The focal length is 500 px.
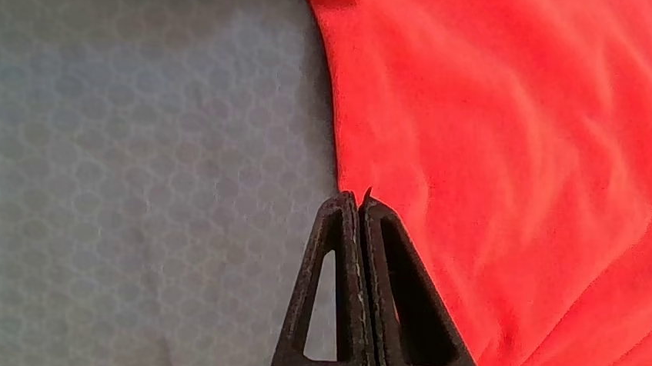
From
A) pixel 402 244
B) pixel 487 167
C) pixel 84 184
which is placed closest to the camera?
pixel 402 244

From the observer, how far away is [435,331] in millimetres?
89

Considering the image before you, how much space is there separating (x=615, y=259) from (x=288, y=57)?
0.564ft

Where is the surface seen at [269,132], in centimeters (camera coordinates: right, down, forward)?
(-1.8, -1.6, 16.1)

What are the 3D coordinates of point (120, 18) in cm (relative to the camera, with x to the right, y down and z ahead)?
(-5.7, -4.5, 14.1)

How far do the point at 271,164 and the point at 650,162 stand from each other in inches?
6.50

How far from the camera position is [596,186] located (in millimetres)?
211

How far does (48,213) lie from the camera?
144 mm

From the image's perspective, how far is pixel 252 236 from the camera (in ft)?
0.549

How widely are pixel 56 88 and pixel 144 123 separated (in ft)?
0.080

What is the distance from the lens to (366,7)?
159 millimetres

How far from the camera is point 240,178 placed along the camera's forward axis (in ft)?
0.529

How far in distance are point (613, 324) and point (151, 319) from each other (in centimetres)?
20.3

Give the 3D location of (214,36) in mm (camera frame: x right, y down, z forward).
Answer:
(-33, -43, 151)

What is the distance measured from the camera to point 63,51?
138 millimetres

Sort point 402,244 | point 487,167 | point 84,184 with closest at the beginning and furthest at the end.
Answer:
point 402,244 < point 84,184 < point 487,167

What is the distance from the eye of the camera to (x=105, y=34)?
141 mm

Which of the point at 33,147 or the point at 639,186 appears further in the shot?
the point at 639,186

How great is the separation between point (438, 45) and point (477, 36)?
1.8 cm

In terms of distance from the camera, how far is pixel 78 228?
148 mm

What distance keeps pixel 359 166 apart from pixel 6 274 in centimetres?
11.5

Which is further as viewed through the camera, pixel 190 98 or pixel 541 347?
pixel 541 347
